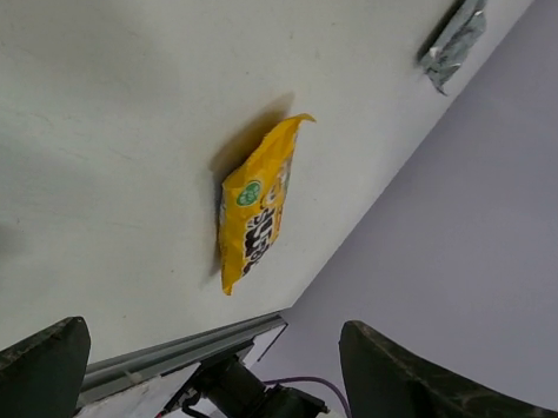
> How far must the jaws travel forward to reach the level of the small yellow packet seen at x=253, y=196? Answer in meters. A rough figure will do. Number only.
0.10
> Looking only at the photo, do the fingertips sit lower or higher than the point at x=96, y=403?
higher
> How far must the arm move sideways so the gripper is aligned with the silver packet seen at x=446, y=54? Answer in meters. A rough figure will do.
right 0.19
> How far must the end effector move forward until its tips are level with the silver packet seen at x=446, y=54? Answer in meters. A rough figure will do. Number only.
0.31
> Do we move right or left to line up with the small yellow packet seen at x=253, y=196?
right
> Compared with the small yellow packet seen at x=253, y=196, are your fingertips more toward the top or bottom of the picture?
bottom
